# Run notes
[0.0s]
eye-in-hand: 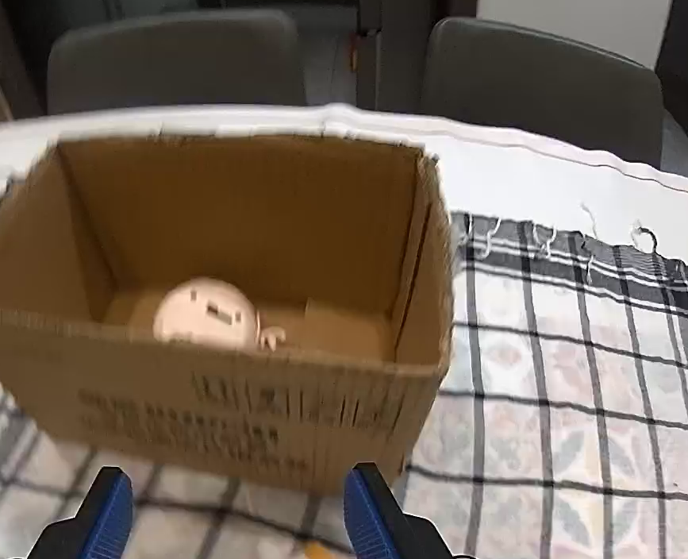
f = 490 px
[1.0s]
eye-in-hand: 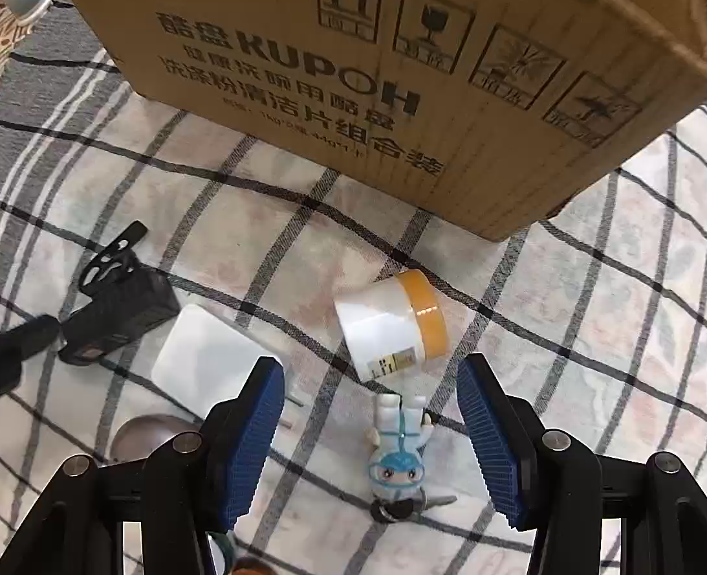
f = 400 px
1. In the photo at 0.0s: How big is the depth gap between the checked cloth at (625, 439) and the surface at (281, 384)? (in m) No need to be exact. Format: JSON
{"answer_m": 0.13}
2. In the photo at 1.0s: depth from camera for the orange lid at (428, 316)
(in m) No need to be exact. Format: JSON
{"answer_m": 0.15}
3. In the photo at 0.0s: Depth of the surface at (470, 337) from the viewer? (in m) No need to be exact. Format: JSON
{"answer_m": 0.36}
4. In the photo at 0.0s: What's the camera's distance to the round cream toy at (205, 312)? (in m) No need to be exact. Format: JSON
{"answer_m": 0.31}
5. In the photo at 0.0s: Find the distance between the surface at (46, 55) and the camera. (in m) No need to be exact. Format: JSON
{"answer_m": 1.40}
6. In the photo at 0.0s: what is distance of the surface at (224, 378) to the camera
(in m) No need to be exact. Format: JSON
{"answer_m": 0.18}
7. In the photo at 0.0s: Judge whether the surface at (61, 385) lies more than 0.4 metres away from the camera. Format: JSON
{"answer": false}
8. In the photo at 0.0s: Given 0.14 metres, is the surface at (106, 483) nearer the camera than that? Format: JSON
{"answer": true}
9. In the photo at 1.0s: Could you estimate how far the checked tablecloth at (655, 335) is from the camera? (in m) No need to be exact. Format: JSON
{"answer_m": 0.19}
